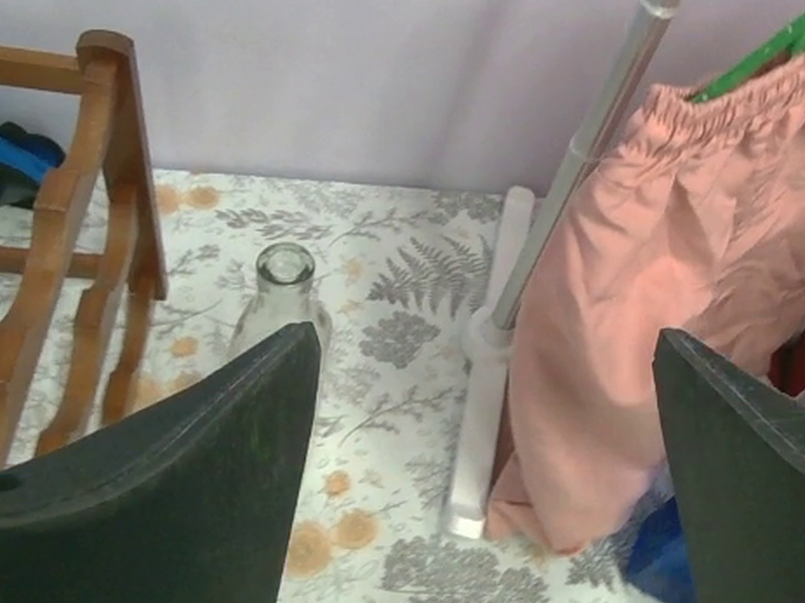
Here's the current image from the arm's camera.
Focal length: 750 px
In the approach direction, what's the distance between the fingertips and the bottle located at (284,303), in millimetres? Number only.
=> 158
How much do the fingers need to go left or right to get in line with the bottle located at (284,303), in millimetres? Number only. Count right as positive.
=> -117
